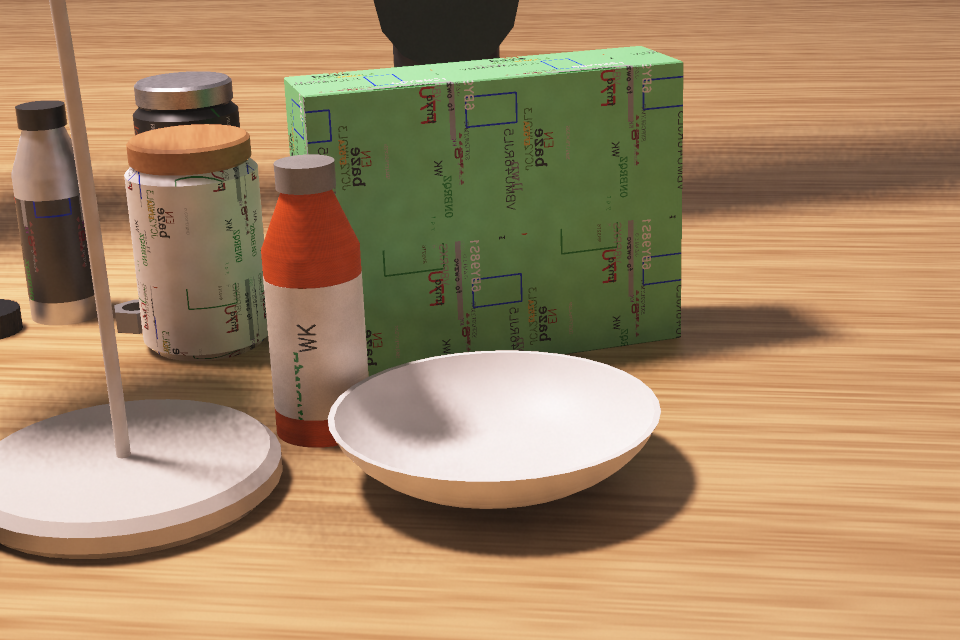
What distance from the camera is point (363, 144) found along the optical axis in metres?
0.805

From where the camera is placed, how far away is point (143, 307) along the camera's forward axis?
894mm

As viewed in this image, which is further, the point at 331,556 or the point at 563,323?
the point at 563,323

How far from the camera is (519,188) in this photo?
84.0cm

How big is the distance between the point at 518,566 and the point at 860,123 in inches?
35.76

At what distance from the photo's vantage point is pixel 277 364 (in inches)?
30.07

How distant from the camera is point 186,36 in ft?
6.894

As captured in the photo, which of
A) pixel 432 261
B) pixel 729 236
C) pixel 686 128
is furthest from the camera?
pixel 686 128

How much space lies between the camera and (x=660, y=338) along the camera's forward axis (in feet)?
2.942

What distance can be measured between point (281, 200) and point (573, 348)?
0.219m

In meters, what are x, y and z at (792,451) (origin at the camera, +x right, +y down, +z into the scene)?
(0.155, 0.065, 0.745)

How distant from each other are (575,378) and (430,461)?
9.3cm

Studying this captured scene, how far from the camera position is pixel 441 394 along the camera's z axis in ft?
2.573

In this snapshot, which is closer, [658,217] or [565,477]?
[565,477]

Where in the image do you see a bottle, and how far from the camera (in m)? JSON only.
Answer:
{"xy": [311, 300], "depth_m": 0.743}

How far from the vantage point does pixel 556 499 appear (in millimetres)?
684

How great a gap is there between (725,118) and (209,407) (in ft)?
2.723

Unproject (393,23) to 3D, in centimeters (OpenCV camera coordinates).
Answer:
(-5.9, -20.3, 103.3)
